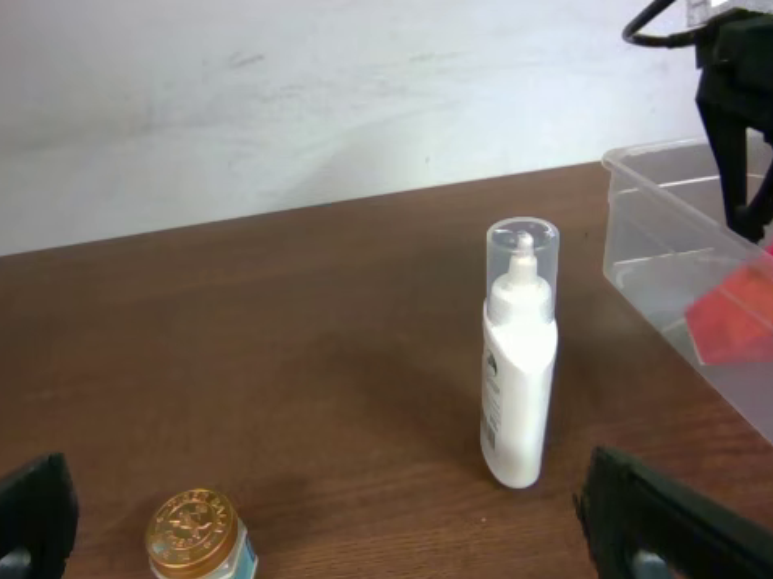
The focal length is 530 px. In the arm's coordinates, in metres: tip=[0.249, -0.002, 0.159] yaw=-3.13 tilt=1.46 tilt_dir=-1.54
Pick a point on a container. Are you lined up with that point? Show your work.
Container: at (675, 251)
Going straight down, the gripper lands: below the picture
Offset right in the picture ~ 0.203 m
Offset up in the picture ~ 0.229 m
Picture right, in the arm's axes = (cos(yaw), sin(yaw)) = (cos(-3.13), sin(-3.13)) = (-1.000, -0.012)
Picture up, in the arm's axes = (-sin(yaw), cos(yaw)) = (0.012, -1.000)
Move = offset right * picture right + offset up * picture up = 0.203 * (-1.000, -0.012) + 0.229 * (0.012, -1.000) = (-0.200, -0.231) m
Target = tip + move = (0.249, -0.002) + (-0.200, -0.231) = (0.049, -0.233) m
Length of the move = sqrt((-0.200)**2 + (-0.231)**2) = 0.306 m
Lined up (within 0.02 m)? 0.306 >= 0.02, so no
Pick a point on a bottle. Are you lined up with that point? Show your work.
Bottle: at (519, 329)
Going straight down, the gripper lands: below the picture
Offset right in the picture ~ 0.073 m
Offset up in the picture ~ 0.120 m
Picture right, in the arm's axes = (cos(yaw), sin(yaw)) = (cos(-3.13), sin(-3.13)) = (-1.000, -0.012)
Picture up, in the arm's axes = (-sin(yaw), cos(yaw)) = (0.012, -1.000)
Move = offset right * picture right + offset up * picture up = 0.073 * (-1.000, -0.012) + 0.120 * (0.012, -1.000) = (-0.072, -0.121) m
Target = tip + move = (0.249, -0.002) + (-0.072, -0.121) = (0.177, -0.123) m
Length of the move = sqrt((-0.072)**2 + (-0.121)**2) = 0.141 m
Lined up (within 0.02 m)? 0.141 >= 0.02, so no
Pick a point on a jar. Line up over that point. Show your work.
Jar: at (196, 536)
Going straight down, the gripper lands: below the picture
Offset right in the picture ~ -0.072 m
Offset up in the picture ~ 0.069 m
Picture right, in the arm's axes = (cos(yaw), sin(yaw)) = (cos(-3.13), sin(-3.13)) = (-1.000, -0.012)
Picture up, in the arm's axes = (-sin(yaw), cos(yaw)) = (0.012, -1.000)
Move = offset right * picture right + offset up * picture up = -0.072 * (-1.000, -0.012) + 0.069 * (0.012, -1.000) = (0.073, -0.068) m
Target = tip + move = (0.249, -0.002) + (0.073, -0.068) = (0.322, -0.070) m
Length of the move = sqrt(0.073**2 + (-0.068)**2) = 0.100 m
Lined up before the move (within 0.02 m)? 0.100 >= 0.02, so no
